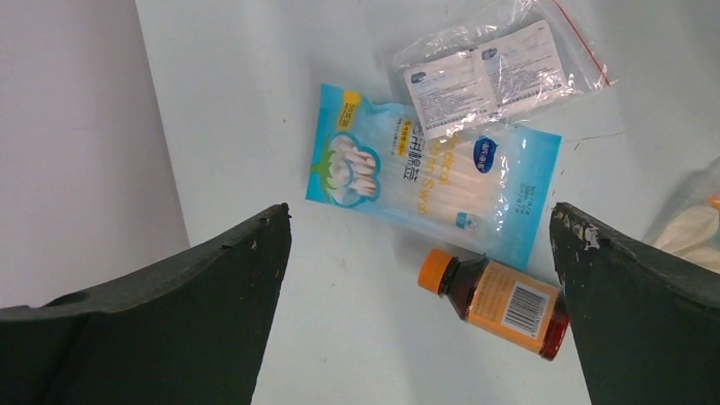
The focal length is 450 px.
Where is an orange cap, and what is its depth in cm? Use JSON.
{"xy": [431, 275], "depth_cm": 30.0}
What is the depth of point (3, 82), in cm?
35.1
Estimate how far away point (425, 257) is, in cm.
33.7
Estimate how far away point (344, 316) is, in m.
0.372
